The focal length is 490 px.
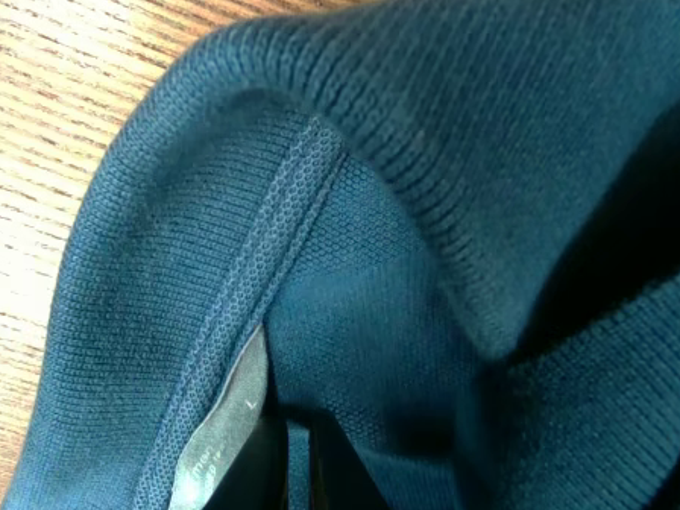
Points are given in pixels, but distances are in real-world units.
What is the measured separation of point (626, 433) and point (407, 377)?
0.040 m

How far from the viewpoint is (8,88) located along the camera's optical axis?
0.258 ft

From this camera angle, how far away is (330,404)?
0.099 m

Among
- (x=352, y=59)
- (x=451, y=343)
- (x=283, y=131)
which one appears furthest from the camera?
(x=451, y=343)

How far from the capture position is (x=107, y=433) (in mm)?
91

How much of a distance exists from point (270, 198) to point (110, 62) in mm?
34

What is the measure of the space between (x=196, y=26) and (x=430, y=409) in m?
0.082

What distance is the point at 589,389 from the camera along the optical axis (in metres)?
0.064

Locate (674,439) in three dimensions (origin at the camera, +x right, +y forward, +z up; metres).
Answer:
(0.043, 0.066, -0.024)

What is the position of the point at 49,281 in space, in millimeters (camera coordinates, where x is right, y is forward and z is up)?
(-57, 92, -5)

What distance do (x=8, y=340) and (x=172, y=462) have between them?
0.043 m

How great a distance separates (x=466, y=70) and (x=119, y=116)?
0.059m

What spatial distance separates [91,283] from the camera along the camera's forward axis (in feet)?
0.251

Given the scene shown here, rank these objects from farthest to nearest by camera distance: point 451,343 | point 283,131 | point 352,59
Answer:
point 451,343, point 283,131, point 352,59

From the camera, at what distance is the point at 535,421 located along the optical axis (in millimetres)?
68

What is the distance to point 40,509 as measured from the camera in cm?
10.0

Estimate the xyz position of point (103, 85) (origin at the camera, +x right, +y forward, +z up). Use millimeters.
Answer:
(-39, 79, 28)

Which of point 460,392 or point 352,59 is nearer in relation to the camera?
point 352,59

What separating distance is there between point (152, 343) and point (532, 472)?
65 millimetres

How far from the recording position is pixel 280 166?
0.078 meters

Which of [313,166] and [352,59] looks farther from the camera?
[313,166]

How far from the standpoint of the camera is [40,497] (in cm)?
9.8

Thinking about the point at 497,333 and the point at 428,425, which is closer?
the point at 497,333
